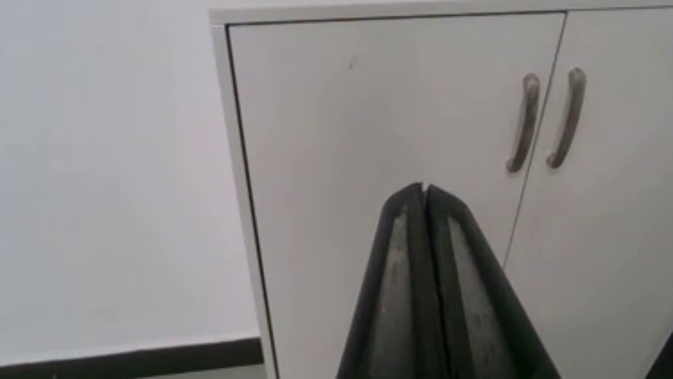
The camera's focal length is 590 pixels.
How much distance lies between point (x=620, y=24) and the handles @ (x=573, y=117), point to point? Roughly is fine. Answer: 85 mm
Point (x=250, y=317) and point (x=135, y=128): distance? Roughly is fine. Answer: 432 mm
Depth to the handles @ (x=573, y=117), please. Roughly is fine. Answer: 519 mm
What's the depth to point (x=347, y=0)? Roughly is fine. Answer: 440 mm
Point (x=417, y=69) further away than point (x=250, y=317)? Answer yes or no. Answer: no
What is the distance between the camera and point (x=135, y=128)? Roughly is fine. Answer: 837 mm
